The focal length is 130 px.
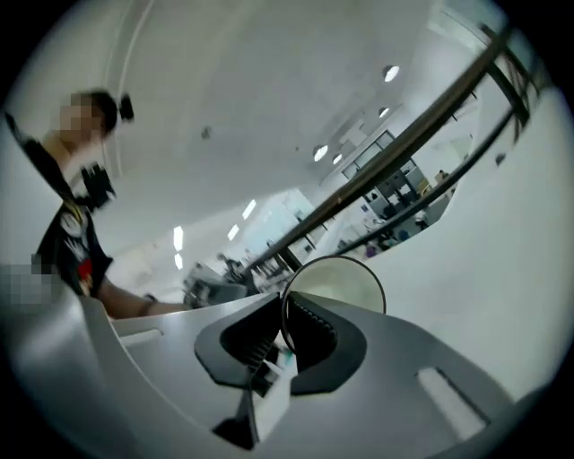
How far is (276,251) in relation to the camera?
81.0cm

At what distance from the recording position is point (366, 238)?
1.746 ft

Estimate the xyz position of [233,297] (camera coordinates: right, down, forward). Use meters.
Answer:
(-0.076, 0.101, 0.175)

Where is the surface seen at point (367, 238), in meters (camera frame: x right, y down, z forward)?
(0.344, 0.050, 0.529)

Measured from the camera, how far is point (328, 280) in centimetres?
12.2

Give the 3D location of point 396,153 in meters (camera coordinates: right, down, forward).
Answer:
(0.357, -0.239, 0.337)

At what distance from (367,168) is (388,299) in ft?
1.323

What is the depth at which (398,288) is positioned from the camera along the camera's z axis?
0.233m

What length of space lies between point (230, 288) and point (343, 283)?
0.506ft

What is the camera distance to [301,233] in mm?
674

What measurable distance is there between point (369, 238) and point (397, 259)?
0.224m

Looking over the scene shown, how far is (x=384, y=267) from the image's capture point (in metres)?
0.327

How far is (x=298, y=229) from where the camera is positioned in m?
0.684

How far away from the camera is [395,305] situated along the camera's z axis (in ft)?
0.671

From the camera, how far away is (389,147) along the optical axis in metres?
0.351
